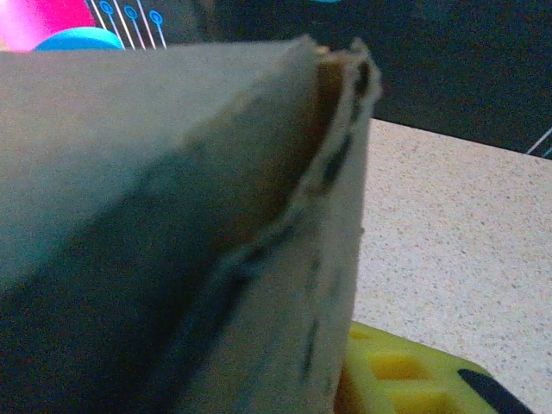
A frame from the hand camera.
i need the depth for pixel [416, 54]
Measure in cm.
36.4
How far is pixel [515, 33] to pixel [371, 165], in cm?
18.8
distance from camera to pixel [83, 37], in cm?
28.9
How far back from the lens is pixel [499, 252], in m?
0.368
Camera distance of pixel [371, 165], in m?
0.423
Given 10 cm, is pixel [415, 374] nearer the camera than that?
yes
